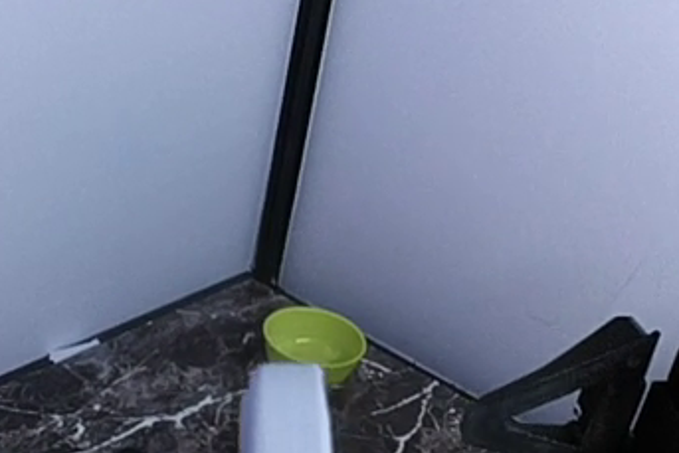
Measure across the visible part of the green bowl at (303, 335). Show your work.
Physical size ≈ 11.1 cm
Opposite edges: (265, 320), (358, 359)
Apparent size = √((358 - 265)² + (359 - 320)²) = 101 px
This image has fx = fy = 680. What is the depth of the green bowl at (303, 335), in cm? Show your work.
Distance from the camera = focal length × physical size / apparent size = 680 × 11.1 / 101 = 74.7 cm
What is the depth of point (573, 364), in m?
0.233
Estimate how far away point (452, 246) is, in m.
0.811
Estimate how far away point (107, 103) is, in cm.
65.5
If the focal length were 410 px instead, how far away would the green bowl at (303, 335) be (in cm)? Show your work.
Distance from the camera = focal length × physical size / apparent size = 410 × 11.1 / 101 = 45.1 cm
